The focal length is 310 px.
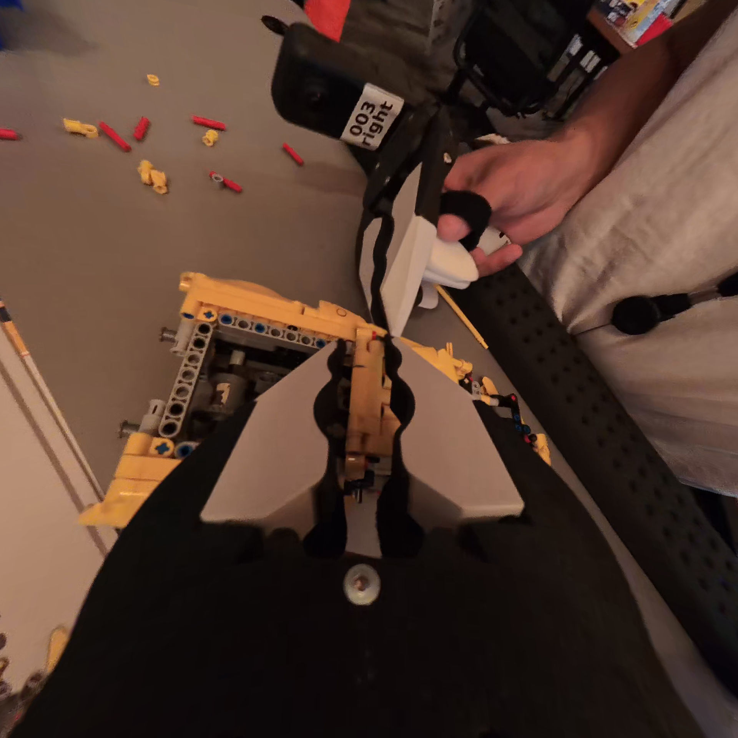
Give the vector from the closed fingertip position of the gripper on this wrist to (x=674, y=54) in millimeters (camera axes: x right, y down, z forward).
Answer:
(242, -235, 93)

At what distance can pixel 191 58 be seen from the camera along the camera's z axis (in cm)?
28.5

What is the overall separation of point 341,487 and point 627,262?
0.30 meters

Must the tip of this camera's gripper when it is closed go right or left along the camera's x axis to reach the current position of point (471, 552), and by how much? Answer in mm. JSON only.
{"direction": "right", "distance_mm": 21}

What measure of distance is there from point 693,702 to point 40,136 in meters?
0.59

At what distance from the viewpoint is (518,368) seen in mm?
277

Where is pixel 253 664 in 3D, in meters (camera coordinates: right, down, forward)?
(-0.016, 0.040, 0.042)

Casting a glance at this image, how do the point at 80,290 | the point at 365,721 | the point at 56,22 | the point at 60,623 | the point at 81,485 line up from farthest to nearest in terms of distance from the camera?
the point at 56,22 > the point at 80,290 > the point at 81,485 > the point at 60,623 > the point at 365,721

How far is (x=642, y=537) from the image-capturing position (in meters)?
0.25

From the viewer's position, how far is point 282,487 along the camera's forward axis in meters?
0.07

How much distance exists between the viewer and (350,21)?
2086 millimetres

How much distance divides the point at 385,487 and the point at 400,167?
0.654 feet

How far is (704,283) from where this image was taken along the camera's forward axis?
238 millimetres

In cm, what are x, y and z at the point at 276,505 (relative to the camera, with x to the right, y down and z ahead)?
(-2.0, 2.9, 6.5)

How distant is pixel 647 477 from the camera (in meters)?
0.27

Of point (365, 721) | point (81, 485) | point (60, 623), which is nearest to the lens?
point (365, 721)

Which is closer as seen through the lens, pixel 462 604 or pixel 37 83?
pixel 462 604

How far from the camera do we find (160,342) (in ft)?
0.58

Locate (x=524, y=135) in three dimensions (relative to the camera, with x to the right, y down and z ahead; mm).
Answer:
(1159, -1742, 2314)

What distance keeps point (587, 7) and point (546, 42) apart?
18.7 cm

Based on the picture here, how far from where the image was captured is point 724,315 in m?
0.23

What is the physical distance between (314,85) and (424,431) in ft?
0.70

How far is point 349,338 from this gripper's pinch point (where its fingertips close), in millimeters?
17

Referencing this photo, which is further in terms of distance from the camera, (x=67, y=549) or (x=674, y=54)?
(x=674, y=54)

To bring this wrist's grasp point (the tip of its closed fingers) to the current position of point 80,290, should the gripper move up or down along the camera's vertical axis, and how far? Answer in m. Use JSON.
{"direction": "up", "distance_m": 0.029}

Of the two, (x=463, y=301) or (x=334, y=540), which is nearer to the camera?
(x=334, y=540)

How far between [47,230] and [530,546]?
0.27m
